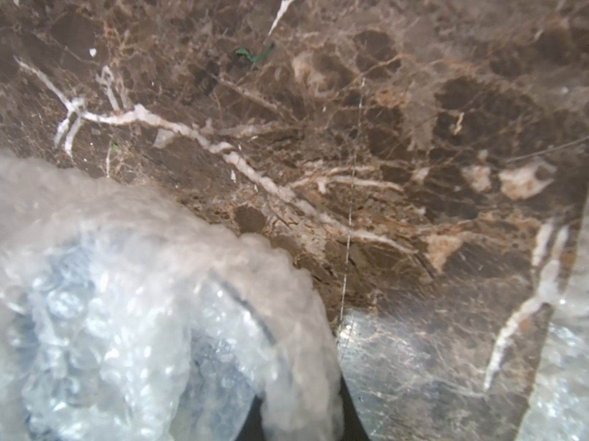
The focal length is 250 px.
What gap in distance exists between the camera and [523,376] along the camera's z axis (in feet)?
0.325

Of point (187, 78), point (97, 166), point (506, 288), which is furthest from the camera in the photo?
point (97, 166)

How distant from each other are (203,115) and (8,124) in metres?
0.136

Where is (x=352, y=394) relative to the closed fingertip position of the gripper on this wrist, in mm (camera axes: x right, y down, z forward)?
(25, 31, 27)

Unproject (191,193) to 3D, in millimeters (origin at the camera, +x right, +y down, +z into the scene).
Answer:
(-52, -13, 128)

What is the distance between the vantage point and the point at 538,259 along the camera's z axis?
0.296 feet

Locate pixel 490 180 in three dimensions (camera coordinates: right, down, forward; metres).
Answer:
(0.074, -0.014, 0.090)

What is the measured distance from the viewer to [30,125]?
0.494ft

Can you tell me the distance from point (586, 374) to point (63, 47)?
0.274 m

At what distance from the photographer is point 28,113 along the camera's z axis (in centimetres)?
14.9

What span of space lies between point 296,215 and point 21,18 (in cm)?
18.1

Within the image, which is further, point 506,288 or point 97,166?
point 97,166

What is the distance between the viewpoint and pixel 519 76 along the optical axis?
83 millimetres

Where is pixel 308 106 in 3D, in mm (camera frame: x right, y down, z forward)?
(6, -45, 104)

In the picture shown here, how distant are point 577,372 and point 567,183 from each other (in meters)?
0.068

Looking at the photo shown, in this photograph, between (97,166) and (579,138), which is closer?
(579,138)

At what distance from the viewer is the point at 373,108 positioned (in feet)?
0.319

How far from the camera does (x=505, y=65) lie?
0.273 feet

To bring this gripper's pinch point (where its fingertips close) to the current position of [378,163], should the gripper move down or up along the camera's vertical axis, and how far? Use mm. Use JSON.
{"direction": "up", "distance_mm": 72}

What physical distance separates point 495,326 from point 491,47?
99 mm

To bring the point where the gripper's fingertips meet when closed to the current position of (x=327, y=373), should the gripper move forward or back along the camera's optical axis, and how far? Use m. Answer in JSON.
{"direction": "back", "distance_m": 0.018}

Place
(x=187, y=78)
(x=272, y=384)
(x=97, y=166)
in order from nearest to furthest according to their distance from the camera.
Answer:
(x=272, y=384) → (x=187, y=78) → (x=97, y=166)

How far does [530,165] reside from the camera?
0.086 metres

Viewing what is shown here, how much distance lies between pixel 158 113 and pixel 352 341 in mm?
141

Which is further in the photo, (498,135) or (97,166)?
(97,166)

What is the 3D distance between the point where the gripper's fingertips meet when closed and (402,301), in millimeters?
49

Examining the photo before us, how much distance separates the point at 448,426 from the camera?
0.112 meters
